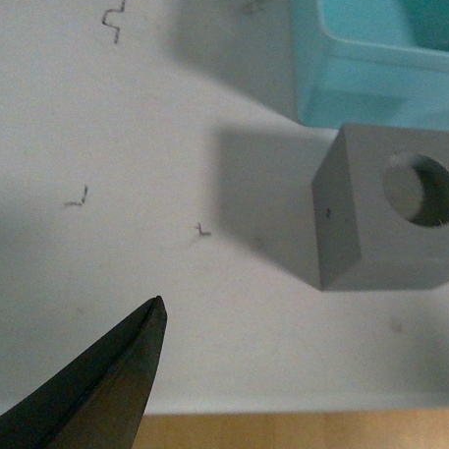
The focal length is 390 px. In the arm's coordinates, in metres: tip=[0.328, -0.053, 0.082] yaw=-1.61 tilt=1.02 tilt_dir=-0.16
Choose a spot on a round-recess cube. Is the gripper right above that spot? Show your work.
Round-recess cube: pixel (405, 206)
Going straight down, the gripper lands at: (236, 375)
Offset right in the image ≈ 0.090 m
Offset up in the image ≈ 0.094 m
Image right, in the arm's axes = (cos(yaw), sin(yaw)) = (cos(-1.61), sin(-1.61)) = (-0.039, -0.999)
Image up, in the arm's axes = (-sin(yaw), cos(yaw)) = (0.999, -0.039)
Move = offset right · image right + offset up · image up = 0.090 · (-0.039, -0.999) + 0.094 · (0.999, -0.039) = (0.090, -0.094) m
New position = tip + move = (0.328, -0.053) + (0.090, -0.094) = (0.418, -0.147) m
Distance to move = √(0.090² + (-0.094)²) = 0.130 m
Lined up (within 0.02 m)? 0.130 ≥ 0.02, so no
